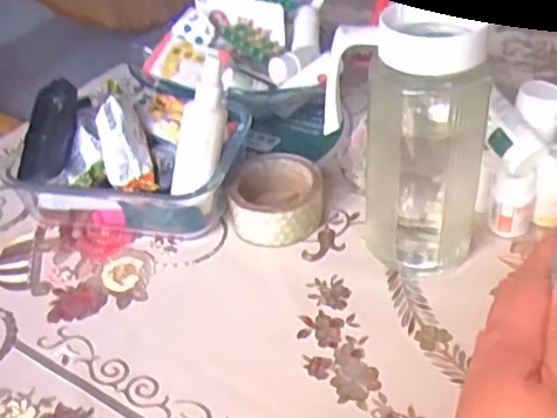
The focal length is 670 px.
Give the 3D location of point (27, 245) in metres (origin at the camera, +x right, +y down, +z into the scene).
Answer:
(-0.236, 0.035, 0.621)

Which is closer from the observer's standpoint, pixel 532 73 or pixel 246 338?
pixel 246 338

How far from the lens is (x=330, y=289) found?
550mm

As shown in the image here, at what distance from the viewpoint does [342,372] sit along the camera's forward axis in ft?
1.59

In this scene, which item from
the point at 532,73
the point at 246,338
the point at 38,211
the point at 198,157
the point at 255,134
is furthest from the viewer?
the point at 532,73

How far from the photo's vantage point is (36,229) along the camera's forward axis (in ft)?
2.08

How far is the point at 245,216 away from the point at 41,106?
23.2cm

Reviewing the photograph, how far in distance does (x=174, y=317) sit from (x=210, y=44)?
0.35m

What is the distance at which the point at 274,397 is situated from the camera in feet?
1.54

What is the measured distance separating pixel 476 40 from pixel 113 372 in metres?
0.35

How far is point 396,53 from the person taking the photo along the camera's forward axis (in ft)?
1.53

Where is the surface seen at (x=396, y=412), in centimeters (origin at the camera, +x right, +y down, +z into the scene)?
(7.9, 13.7, 45.6)

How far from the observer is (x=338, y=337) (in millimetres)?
512

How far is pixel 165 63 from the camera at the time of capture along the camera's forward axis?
0.71 metres

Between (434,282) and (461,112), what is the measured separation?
0.464ft

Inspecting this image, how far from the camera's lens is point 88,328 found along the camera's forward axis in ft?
1.76

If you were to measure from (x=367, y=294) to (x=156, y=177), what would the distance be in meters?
0.22

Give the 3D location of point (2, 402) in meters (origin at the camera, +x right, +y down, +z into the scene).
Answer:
(-0.201, 0.141, 0.481)

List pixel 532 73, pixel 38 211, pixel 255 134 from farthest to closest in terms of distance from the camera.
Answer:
1. pixel 532 73
2. pixel 255 134
3. pixel 38 211

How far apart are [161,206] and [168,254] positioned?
4.4 cm

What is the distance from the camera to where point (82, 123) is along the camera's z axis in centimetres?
64.0

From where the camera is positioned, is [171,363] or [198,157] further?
[198,157]
